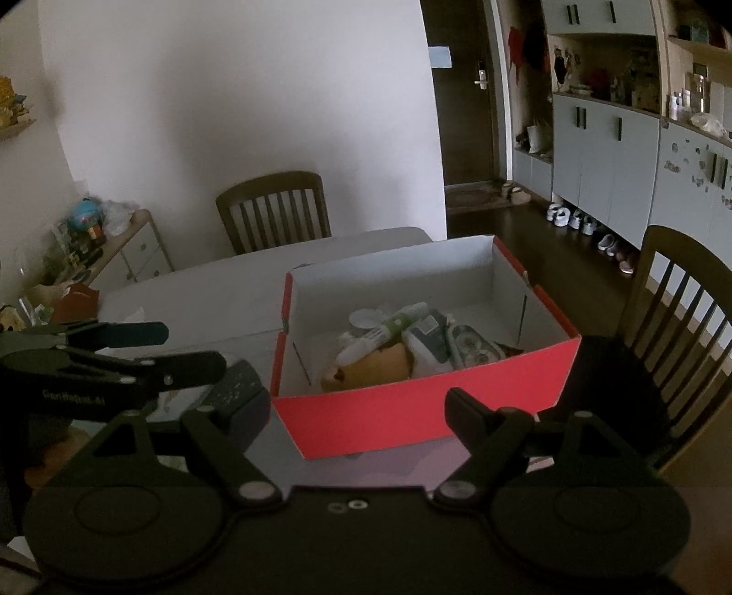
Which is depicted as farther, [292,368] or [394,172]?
[394,172]

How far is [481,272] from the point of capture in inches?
17.55

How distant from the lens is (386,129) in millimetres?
1202

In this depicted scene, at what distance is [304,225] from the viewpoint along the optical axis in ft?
4.458

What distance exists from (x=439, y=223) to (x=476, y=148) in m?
1.837

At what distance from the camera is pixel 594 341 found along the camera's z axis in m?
0.765

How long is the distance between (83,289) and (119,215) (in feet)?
2.088

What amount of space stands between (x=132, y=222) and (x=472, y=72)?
9.323 feet

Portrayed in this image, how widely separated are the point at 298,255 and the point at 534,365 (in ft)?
1.767

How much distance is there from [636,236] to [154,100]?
249.9cm

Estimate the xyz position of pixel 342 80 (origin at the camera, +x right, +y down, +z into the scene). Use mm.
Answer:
(-62, -870, 1065)

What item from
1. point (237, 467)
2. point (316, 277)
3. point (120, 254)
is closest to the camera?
point (237, 467)

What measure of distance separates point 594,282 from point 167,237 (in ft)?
7.392

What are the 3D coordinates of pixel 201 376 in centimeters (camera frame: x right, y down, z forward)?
(-8.5, 3.5, 16.7)

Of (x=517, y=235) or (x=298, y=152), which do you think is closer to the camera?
(x=298, y=152)

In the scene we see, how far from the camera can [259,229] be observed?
4.483 ft

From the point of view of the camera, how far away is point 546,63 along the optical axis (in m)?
1.654

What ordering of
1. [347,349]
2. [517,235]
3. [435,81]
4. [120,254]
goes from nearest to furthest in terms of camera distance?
[347,349], [120,254], [517,235], [435,81]

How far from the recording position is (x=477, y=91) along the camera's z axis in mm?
2429

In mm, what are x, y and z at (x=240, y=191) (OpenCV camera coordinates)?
(-476, -484, 1245)

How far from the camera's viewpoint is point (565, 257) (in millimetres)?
1858

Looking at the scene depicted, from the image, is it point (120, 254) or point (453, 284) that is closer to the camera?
point (453, 284)

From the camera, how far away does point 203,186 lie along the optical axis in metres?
1.236
